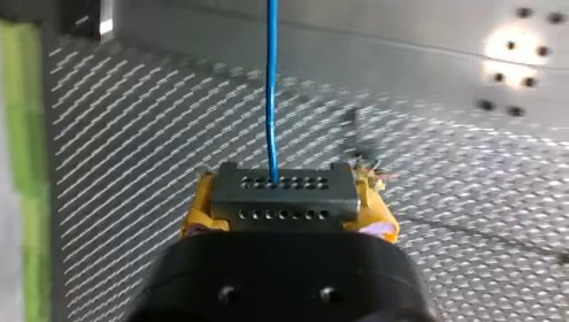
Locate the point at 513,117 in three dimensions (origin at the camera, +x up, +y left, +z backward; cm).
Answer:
(5.0, -23.8, -41.8)

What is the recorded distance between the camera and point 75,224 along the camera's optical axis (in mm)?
553

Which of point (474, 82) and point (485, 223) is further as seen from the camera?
point (485, 223)

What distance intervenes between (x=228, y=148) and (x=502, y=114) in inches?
11.80

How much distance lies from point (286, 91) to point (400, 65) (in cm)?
12.2

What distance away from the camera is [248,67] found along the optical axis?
1.438ft

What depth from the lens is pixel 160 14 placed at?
431 millimetres

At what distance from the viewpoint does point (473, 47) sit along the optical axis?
39.8cm

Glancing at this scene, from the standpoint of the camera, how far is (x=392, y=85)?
423 mm

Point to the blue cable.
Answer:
[270,86]

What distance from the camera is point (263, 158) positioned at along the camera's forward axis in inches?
18.75

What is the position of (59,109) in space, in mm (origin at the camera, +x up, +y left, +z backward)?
(69, 272, -491)

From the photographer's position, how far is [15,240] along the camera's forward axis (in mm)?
580

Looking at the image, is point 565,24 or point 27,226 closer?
point 565,24

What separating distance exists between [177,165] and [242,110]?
0.111 m

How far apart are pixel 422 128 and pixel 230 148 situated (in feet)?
0.717

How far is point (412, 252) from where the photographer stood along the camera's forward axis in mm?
494
